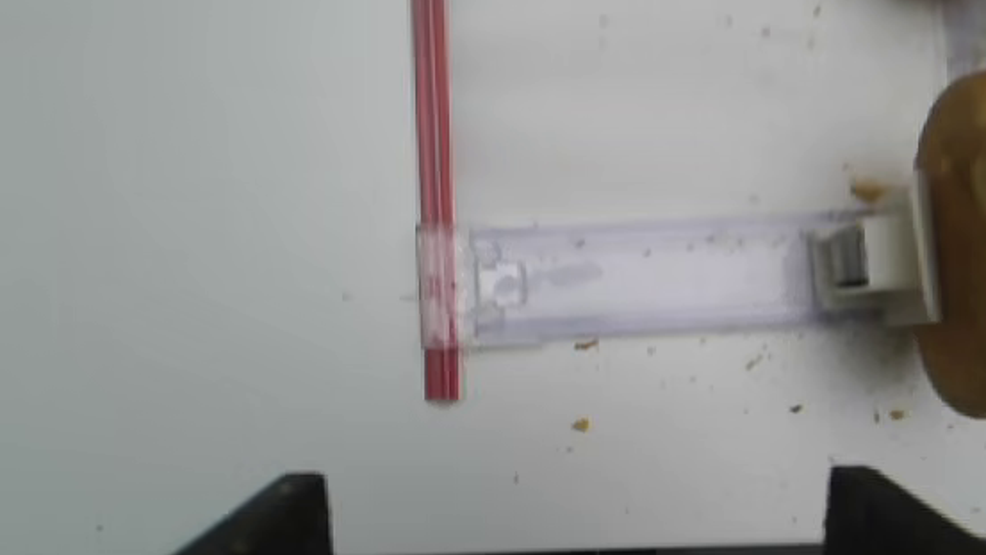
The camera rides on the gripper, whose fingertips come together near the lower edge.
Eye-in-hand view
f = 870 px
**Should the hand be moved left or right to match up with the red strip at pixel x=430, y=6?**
left

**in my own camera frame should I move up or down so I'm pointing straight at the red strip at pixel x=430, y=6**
up

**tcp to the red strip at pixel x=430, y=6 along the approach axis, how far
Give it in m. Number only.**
0.194

